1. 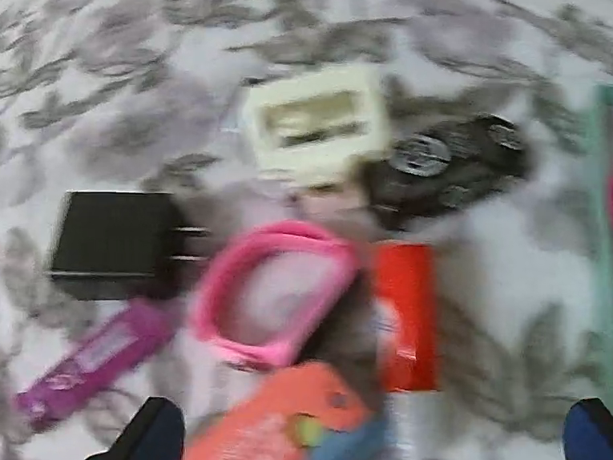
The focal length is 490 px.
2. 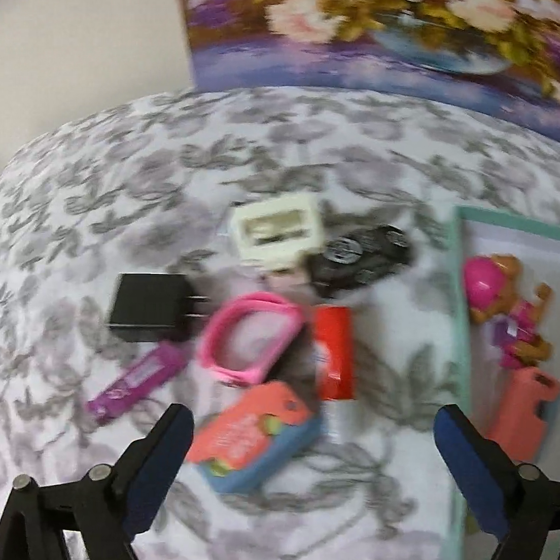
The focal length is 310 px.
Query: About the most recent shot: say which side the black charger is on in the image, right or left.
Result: left
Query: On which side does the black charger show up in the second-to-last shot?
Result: left
